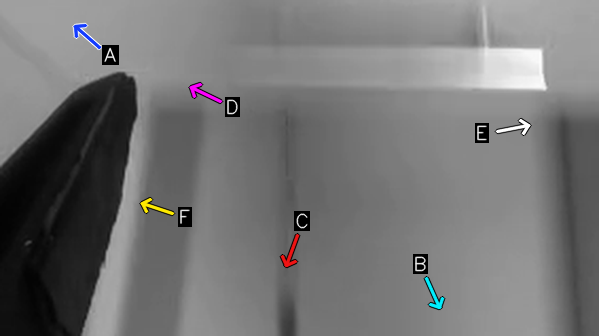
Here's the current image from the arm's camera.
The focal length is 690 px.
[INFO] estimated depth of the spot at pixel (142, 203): 45cm
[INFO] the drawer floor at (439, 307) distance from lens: 53cm
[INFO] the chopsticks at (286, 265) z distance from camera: 56cm
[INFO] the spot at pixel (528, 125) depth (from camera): 56cm
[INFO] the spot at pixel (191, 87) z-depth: 40cm
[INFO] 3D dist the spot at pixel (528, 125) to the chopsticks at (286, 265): 23cm
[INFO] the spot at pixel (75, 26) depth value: 33cm
